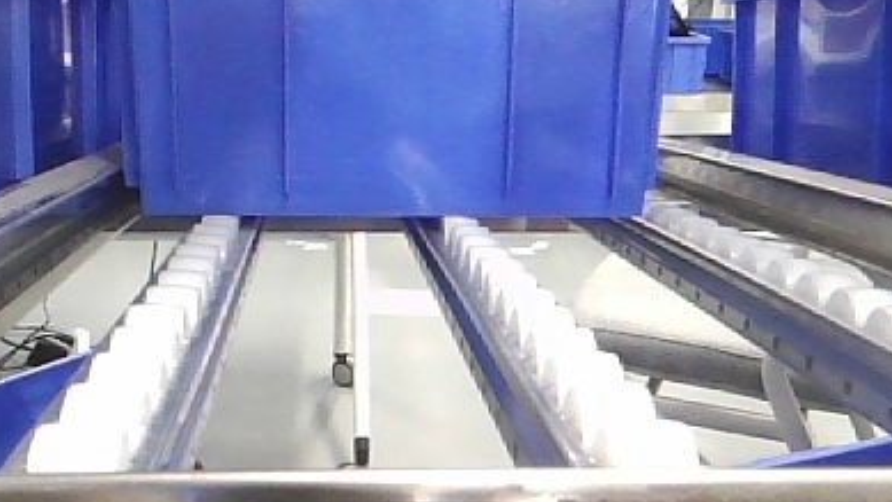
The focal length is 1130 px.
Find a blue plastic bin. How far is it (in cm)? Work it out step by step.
Pixel: (315, 67)
Opposite edges: (119, 63), (658, 75)
Size in the image = √((658 − 119)² + (75 − 63)²) = 539 px
True size ≈ 32.9 cm
Depth = focal length × true size / size in the image = 1130 × 32.9 / 539 = 69.0 cm
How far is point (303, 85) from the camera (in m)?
0.679
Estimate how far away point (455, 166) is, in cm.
70.2
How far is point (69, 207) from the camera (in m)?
0.650
